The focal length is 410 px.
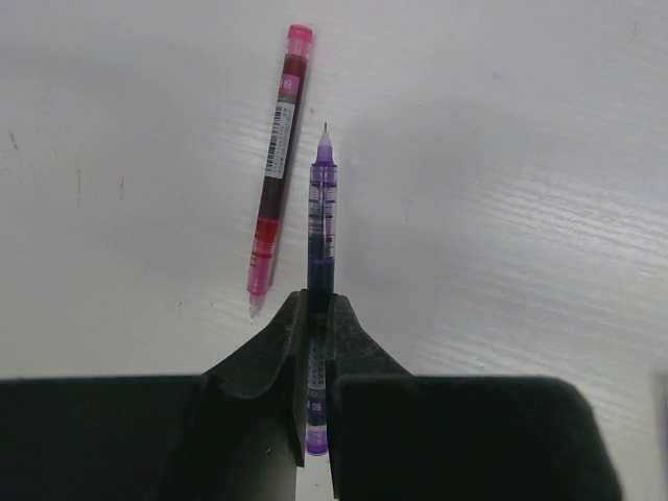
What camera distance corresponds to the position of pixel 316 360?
0.436 feet

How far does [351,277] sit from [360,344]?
0.085 m

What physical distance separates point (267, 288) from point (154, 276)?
5.4 centimetres

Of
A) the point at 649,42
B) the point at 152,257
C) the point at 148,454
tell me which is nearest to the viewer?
the point at 148,454

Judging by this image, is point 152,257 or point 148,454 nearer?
point 148,454

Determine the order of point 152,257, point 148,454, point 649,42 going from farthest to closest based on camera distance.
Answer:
point 152,257 → point 649,42 → point 148,454

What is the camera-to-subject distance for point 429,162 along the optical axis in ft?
0.542

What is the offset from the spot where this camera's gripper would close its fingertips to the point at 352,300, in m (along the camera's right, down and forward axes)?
(0.013, 0.003, 0.032)

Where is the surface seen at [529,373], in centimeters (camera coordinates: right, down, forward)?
(8.5, 5.1, 17.9)

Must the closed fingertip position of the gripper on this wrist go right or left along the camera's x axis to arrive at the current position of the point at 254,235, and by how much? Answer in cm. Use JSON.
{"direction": "left", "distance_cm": 3.1}

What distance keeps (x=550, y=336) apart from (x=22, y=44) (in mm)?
259

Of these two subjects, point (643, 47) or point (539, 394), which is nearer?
point (539, 394)

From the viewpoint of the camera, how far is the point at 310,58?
162 mm

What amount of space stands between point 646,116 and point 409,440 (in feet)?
0.584

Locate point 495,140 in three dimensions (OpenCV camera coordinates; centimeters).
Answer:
(6.3, -4.6, 16.1)

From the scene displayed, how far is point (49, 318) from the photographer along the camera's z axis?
201 millimetres

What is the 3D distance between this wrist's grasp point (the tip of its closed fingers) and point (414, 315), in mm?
51

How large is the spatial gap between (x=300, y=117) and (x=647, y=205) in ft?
0.468

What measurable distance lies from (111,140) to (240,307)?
9.3cm

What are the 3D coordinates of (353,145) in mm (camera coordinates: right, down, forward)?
(7, -45, 167)

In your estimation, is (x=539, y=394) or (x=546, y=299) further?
(x=546, y=299)

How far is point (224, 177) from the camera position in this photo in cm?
17.6

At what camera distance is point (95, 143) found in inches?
7.07

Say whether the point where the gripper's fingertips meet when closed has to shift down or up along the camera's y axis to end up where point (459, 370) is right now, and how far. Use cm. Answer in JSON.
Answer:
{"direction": "down", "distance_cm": 3.5}

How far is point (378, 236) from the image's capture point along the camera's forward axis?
17.4 cm

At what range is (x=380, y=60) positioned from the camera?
0.159 meters

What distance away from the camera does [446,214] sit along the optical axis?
0.169 meters
